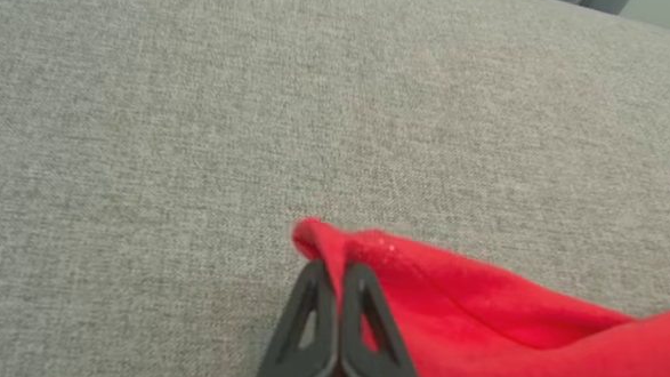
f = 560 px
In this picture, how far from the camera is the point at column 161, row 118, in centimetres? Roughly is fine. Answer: 16 centimetres.
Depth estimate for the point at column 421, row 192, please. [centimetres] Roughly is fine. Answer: 17 centimetres.
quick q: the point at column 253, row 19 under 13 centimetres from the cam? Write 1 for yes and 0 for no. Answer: 0
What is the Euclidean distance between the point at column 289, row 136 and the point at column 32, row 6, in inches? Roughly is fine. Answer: 4 inches.
